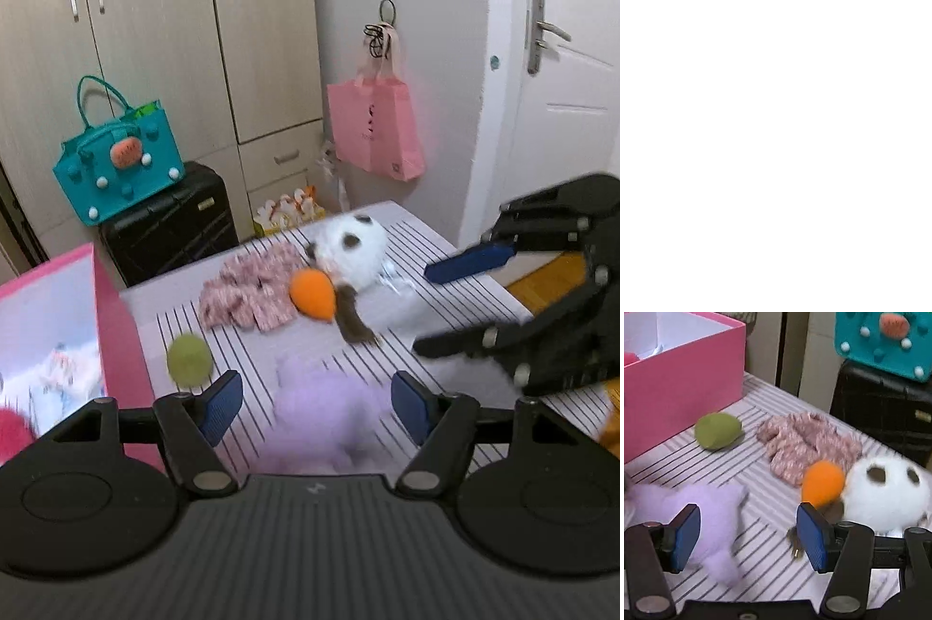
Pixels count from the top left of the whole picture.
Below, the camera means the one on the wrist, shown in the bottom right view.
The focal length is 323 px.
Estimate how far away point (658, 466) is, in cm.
33.6
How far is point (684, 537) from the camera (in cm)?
11.2
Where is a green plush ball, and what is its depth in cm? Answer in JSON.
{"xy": [718, 431], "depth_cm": 34.7}
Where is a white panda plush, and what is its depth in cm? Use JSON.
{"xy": [886, 494], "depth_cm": 25.2}
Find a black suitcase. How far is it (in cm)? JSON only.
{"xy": [891, 407], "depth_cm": 84.1}
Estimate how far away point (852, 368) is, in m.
0.879
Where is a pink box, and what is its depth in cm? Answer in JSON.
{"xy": [666, 381], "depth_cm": 32.7}
